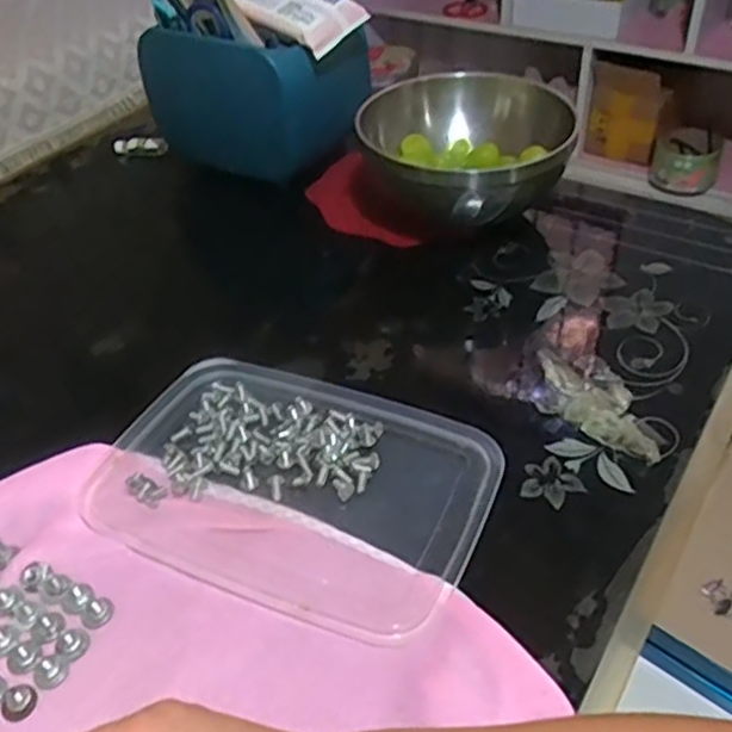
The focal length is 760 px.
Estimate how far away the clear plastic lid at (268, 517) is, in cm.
49.6
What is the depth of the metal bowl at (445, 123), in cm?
69.7
